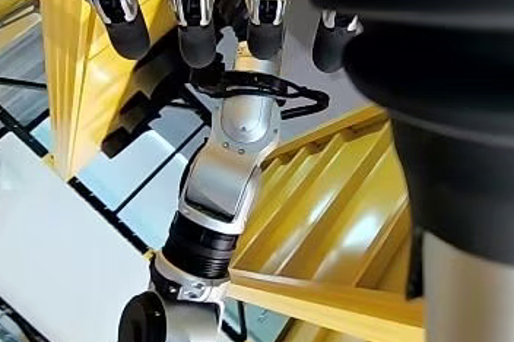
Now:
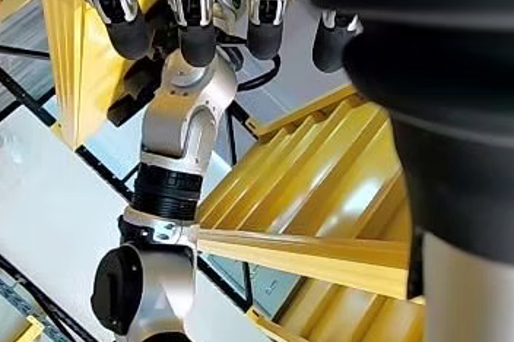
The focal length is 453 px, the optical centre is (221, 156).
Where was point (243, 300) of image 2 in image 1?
[237, 333]
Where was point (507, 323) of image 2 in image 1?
on the gripper
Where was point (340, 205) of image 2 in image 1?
[340, 239]
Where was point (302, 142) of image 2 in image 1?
[298, 174]
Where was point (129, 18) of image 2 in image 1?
on the gripper
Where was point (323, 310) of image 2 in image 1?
out of view
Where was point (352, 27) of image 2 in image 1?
on the gripper
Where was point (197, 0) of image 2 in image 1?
on the gripper
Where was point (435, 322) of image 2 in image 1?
on the gripper
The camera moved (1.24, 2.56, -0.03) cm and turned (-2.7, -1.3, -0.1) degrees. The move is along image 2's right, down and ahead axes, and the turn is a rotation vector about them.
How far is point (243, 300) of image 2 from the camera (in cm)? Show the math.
In image 1: (237, 333)
Lens distortion: small
Without the rotation = (237, 333) rotated by (2.7, 1.3, 0.1) degrees = (247, 309)
Shift in y = 309 - 300 = 9 px, too small to triangulate
Depth ≈ 141.6 cm
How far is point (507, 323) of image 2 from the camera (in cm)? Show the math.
In image 1: it moves with the camera, so can't triangulate
Depth ≈ 7.4 cm
